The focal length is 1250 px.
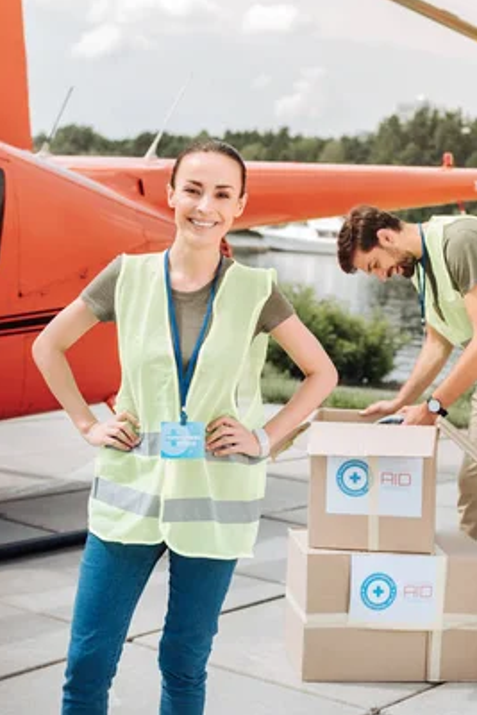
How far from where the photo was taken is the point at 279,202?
6856 mm

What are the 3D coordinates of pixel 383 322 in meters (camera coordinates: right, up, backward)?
(1.55, 0.37, -13.44)

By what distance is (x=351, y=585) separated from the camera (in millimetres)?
3901

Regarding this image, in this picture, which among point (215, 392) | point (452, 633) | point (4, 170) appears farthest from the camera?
point (4, 170)

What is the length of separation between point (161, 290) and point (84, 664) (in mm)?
793

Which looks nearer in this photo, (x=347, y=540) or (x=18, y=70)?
(x=347, y=540)

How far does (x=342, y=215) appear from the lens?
7.20m

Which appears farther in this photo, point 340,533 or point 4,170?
point 4,170

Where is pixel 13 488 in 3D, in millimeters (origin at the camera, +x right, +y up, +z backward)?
(-1194, -697, -6656)

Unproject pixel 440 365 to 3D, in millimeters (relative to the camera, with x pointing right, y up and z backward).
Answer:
(722, -29, -4478)

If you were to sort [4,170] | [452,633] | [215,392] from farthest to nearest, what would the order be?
[4,170] > [452,633] > [215,392]

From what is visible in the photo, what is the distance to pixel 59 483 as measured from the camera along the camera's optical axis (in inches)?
268

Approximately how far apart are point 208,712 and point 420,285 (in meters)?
1.56

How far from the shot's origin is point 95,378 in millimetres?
5795

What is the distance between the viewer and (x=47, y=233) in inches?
212

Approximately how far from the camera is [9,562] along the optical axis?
5.21m

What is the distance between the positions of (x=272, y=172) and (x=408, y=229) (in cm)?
284

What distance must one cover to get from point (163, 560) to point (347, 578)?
1642 millimetres

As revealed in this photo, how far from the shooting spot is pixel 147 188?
20.5 feet

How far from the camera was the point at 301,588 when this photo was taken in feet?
13.0

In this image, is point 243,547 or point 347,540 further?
point 347,540

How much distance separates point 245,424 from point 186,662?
1.74 ft

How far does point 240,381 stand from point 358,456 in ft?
4.44
